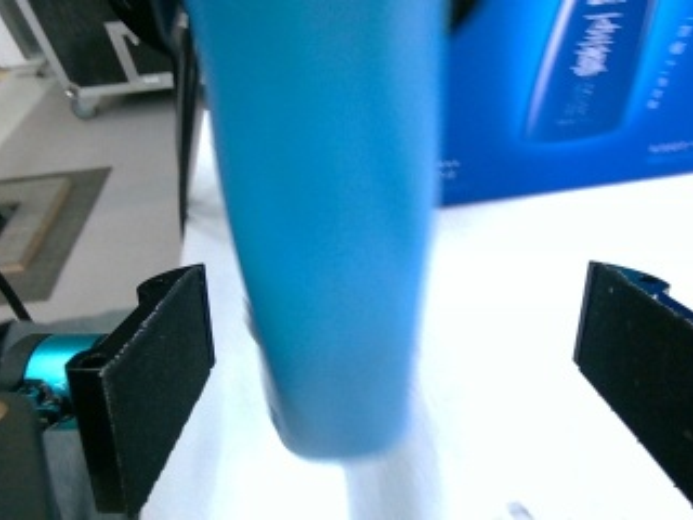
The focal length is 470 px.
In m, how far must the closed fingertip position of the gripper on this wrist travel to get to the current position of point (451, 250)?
0.204

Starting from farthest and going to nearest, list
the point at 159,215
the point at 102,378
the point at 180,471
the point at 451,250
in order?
the point at 159,215, the point at 451,250, the point at 180,471, the point at 102,378

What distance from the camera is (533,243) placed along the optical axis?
30.5 cm

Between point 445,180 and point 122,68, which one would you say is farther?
point 122,68

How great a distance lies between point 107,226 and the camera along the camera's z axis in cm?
138.1

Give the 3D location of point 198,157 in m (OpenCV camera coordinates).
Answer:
(-0.132, -0.091, 0.416)

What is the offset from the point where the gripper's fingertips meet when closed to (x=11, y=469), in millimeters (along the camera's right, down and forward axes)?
(-44, 16, -62)

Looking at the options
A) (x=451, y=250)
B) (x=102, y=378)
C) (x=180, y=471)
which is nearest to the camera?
(x=102, y=378)

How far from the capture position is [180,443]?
23.1 cm

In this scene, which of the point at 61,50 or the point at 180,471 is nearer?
the point at 180,471

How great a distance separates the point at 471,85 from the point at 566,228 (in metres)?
0.116

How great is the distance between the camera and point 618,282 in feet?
0.285

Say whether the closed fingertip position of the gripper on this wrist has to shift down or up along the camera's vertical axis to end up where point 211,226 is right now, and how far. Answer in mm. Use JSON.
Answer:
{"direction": "up", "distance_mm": 31}

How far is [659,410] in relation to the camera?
0.076 metres

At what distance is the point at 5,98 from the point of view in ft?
6.821

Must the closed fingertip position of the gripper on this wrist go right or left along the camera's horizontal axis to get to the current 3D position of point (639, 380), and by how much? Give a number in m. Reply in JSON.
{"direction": "right", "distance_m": 0.042}

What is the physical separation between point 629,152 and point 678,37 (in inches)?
2.97

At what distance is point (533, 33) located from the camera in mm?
255

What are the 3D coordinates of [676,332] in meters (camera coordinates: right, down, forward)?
(0.051, 0.011, 0.073)

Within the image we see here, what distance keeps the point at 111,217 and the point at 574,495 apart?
1473 mm

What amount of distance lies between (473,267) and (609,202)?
0.383ft

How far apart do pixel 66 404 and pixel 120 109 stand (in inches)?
84.04

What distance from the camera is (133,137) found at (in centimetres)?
173.8

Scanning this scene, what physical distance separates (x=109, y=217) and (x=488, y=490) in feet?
4.773

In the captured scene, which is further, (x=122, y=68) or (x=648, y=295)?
(x=122, y=68)

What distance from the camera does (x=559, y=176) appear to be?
32.7 centimetres

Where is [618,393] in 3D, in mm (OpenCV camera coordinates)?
(51, 25, 87)
